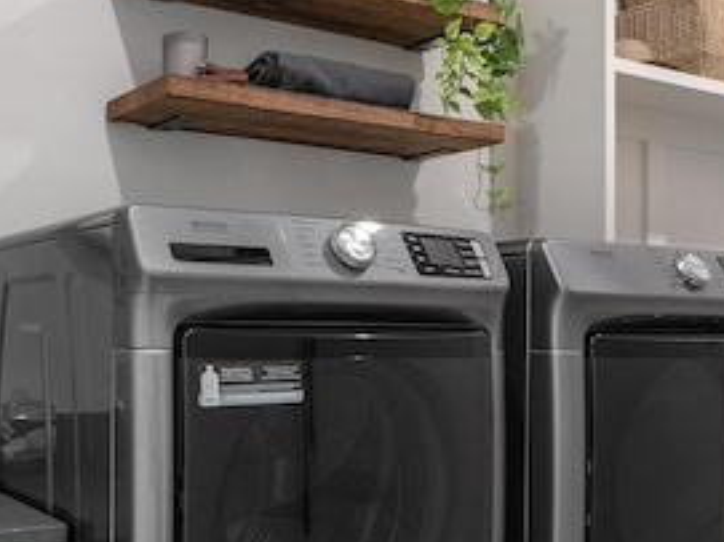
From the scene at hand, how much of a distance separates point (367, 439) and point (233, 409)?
0.24 m

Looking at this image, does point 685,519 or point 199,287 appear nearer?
point 199,287

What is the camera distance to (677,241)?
3.22 m

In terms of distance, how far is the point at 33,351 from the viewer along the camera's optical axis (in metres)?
1.61

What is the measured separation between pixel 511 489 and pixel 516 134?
1.27 meters

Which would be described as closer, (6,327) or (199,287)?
(199,287)

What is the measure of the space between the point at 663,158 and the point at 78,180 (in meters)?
1.84

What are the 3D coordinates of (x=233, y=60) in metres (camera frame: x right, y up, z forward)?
(-0.30, 0.48, 2.36)

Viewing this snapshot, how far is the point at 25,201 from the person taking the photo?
2.02m

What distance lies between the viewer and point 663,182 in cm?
321

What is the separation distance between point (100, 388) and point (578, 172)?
162cm

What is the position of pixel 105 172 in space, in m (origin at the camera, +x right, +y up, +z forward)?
(-0.55, 0.21, 2.15)

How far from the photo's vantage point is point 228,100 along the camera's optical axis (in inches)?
79.0

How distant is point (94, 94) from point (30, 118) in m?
0.16

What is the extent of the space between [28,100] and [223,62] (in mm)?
482

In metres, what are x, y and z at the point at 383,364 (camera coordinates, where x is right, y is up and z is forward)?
(0.03, -0.14, 1.55)

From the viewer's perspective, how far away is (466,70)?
255cm

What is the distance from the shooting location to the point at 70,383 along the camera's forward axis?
4.81ft

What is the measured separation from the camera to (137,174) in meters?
2.20

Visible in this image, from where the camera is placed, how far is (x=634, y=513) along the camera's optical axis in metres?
1.85
